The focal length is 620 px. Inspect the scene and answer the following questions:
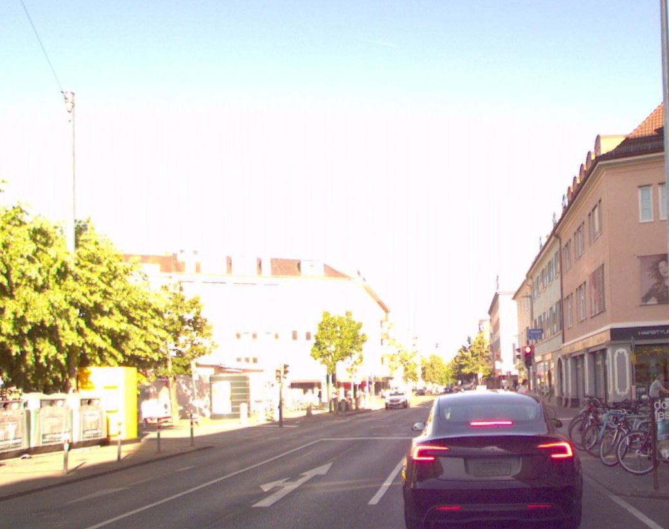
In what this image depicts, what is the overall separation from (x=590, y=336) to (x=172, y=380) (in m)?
22.6

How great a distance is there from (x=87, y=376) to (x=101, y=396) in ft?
2.49

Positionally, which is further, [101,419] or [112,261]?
[112,261]

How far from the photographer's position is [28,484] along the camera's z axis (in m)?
12.6

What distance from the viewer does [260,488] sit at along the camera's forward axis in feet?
31.9

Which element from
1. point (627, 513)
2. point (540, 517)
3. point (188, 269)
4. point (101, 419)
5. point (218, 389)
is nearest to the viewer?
point (540, 517)

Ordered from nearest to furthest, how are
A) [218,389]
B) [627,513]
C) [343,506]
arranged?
[627,513]
[343,506]
[218,389]

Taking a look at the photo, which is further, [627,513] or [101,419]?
[101,419]

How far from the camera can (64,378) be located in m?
20.6

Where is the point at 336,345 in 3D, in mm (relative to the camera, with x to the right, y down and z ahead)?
(451, 5713, 44653)

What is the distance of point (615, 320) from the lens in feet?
83.3

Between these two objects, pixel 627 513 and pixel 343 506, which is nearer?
pixel 627 513

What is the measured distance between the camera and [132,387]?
70.8 ft

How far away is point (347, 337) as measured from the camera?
149 feet

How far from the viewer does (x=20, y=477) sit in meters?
13.5

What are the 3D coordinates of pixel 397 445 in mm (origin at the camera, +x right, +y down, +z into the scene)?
(1705, 4667, 15917)

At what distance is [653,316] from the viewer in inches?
967

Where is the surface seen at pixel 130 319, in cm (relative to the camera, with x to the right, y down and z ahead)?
(-711, 217, 2475)

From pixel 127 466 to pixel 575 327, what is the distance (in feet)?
86.0

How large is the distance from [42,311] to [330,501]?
12.5 m

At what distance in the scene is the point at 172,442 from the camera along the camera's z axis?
21619mm

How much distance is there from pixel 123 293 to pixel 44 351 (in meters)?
3.64

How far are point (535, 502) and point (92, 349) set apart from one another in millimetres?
18758
